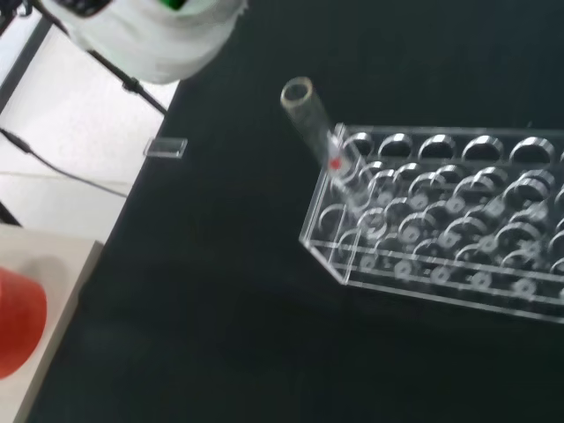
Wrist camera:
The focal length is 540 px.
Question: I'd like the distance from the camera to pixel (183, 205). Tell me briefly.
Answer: From where the picture was taken, pixel (183, 205) is about 46.1 cm away.

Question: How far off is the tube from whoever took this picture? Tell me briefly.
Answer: In camera coordinates, the tube has a depth of 27.7 cm.

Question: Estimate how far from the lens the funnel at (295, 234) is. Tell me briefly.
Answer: I can't spot any funnel.

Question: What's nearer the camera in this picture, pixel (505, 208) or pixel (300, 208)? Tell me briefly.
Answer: Of pixel (505, 208) and pixel (300, 208), the camera is closer to pixel (505, 208).

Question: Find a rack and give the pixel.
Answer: (440, 225)

